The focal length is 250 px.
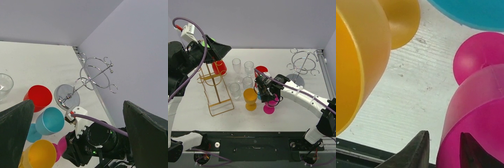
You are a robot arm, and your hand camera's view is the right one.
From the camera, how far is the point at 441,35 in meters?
0.259

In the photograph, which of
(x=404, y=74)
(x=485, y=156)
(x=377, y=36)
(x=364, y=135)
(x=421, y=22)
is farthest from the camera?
(x=364, y=135)

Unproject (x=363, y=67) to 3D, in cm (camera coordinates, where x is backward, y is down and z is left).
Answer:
(-10.2, -0.7, 2.2)

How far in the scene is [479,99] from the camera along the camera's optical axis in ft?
0.377

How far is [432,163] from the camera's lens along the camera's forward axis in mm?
327

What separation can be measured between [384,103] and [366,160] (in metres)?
0.097

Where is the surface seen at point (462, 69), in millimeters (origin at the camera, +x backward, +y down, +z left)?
(-265, -15, -47)

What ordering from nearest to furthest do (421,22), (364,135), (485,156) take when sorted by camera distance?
(485,156)
(421,22)
(364,135)

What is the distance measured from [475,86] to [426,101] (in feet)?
0.518

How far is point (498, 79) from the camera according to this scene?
0.130 metres

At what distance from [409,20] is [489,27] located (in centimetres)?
17.7

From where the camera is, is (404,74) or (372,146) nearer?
(404,74)

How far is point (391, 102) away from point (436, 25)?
10.5 centimetres

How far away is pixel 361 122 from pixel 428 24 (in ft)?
0.488

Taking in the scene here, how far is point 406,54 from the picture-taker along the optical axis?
0.898 ft

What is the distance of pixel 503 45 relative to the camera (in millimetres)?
250

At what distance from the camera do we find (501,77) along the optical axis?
5.19 inches

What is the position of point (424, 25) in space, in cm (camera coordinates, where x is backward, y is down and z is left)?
(-25.8, -6.0, -0.6)

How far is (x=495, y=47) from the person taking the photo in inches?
9.91

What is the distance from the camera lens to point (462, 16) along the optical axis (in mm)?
91

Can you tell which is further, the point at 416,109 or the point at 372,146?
the point at 372,146

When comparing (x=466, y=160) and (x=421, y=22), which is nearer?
(x=466, y=160)
